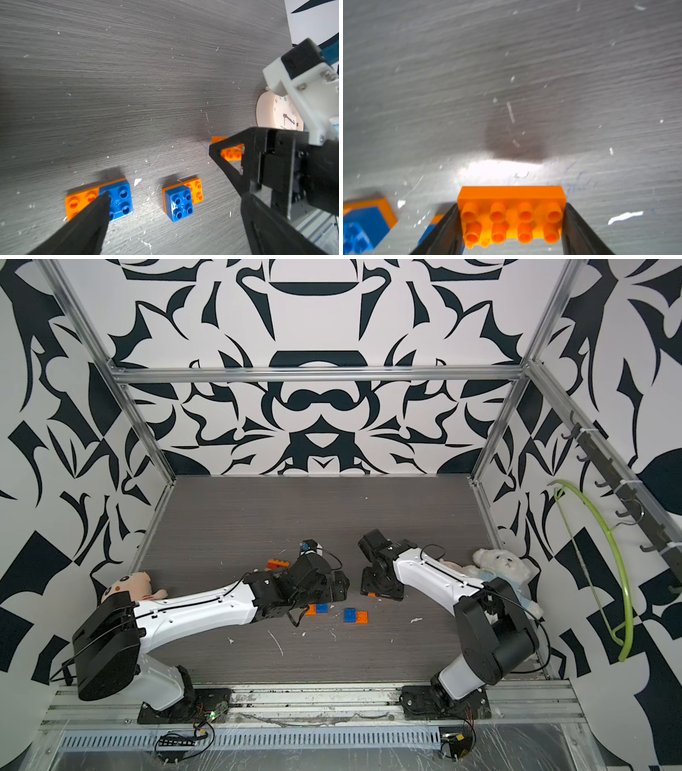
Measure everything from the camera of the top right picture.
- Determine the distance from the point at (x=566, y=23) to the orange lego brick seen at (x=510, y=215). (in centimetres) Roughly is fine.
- 12 cm.
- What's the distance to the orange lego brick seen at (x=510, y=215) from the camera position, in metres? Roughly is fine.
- 0.08 m.
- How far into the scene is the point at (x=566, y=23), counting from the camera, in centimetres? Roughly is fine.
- 10 cm.
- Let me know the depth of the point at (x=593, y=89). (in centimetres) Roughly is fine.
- 11 cm.
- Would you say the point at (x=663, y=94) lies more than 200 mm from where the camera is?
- No.
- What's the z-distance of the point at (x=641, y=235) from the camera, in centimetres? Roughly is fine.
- 14 cm.
